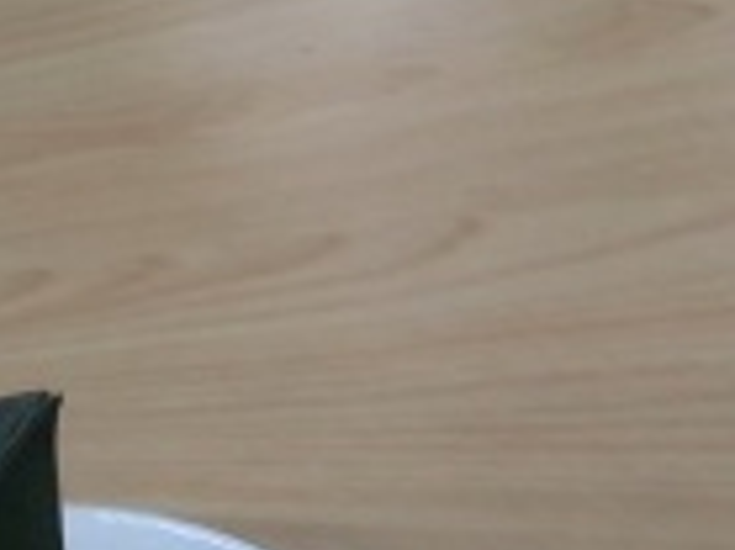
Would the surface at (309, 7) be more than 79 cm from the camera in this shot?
no
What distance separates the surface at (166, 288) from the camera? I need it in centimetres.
Close to 27.7 cm.
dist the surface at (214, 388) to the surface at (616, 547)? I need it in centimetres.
It's about 9.7 cm.
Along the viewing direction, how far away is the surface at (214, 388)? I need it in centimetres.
24.5 cm or so.
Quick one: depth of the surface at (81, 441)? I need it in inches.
That's 9.8 in.
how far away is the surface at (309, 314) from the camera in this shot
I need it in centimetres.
I'd estimate 25.1 cm.
